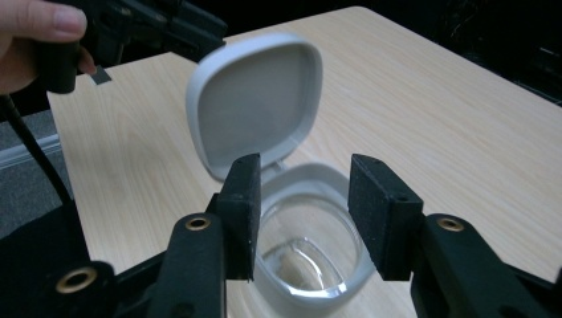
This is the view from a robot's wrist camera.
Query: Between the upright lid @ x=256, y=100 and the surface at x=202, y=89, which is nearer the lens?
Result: the surface at x=202, y=89
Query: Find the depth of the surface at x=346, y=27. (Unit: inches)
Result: about 21.6 in
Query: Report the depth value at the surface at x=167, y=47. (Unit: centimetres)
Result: about 20.0 cm
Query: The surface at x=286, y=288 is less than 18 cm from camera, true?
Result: yes
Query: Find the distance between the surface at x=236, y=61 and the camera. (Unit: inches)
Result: about 5.1 in
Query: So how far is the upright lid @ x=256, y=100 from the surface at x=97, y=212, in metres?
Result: about 0.207 m
